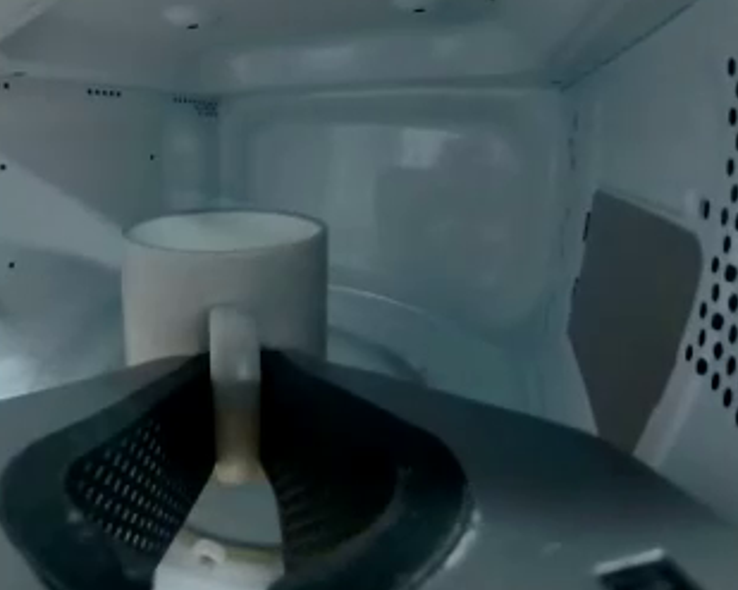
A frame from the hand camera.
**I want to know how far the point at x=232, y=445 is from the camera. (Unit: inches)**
4.2

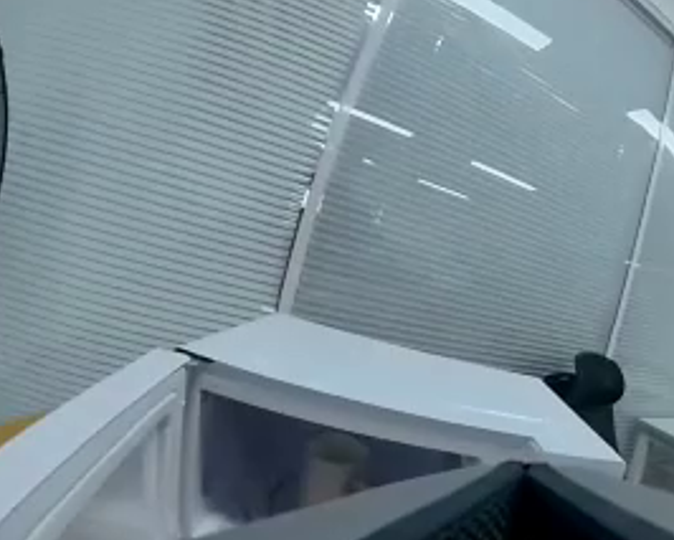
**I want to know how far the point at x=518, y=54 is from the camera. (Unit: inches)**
37.8

